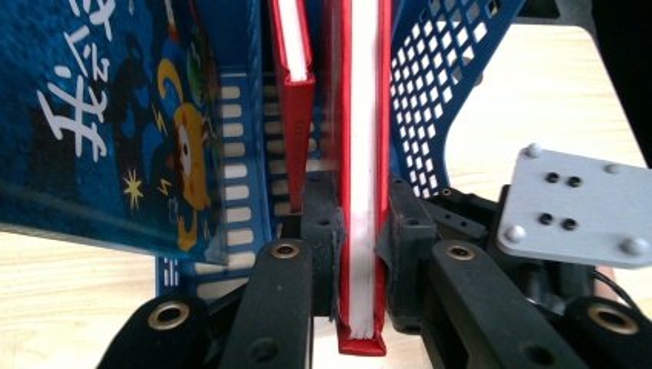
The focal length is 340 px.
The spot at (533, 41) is 0.0 centimetres above the table.
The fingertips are 24.5 centimetres off the table.
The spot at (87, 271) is 0.0 centimetres above the table.
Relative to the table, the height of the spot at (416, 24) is 10.4 centimetres.
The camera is 35.2 centimetres above the table.
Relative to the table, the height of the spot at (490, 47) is 18.0 centimetres.
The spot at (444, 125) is 10.5 centimetres above the table.
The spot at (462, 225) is 17.9 centimetres above the table.
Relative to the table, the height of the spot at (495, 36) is 18.7 centimetres.
